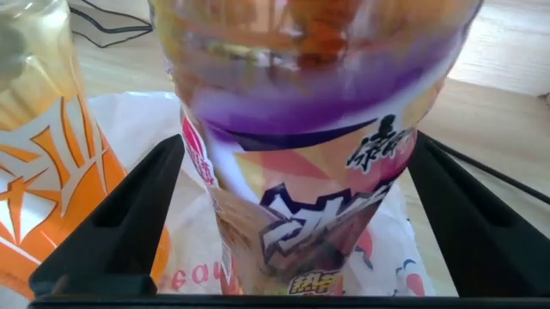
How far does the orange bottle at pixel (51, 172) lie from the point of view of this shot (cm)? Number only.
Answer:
7.5
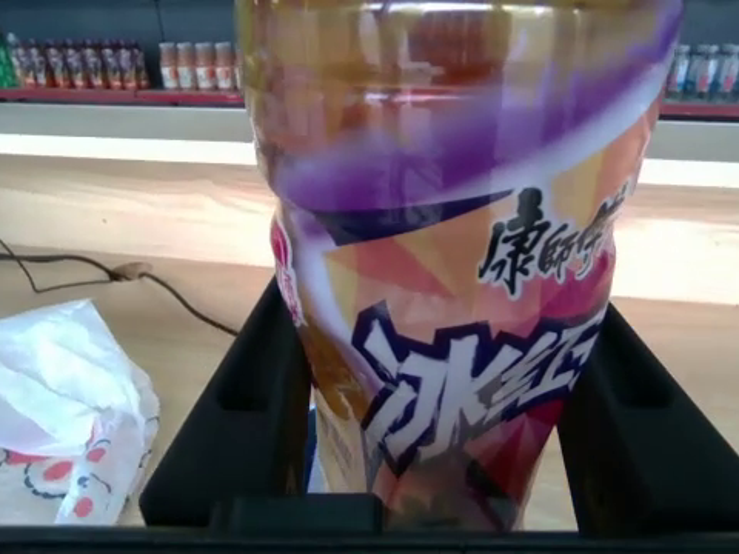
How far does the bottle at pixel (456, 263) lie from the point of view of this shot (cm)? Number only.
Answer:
6.8
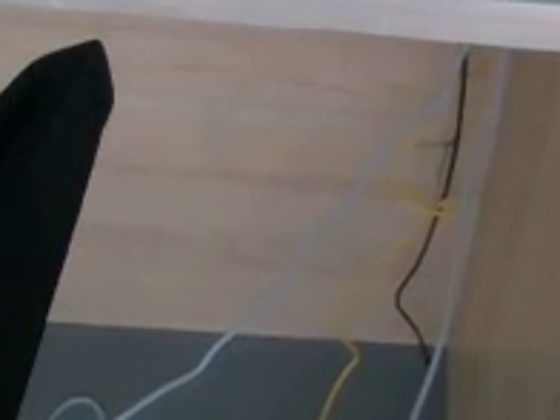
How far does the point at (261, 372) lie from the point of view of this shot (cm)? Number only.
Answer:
122.0
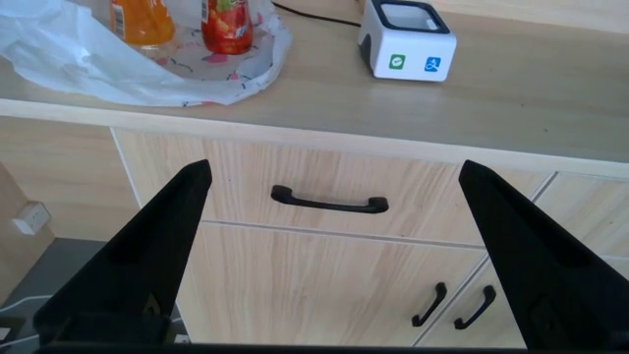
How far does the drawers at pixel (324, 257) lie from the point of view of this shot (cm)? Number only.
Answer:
43.8
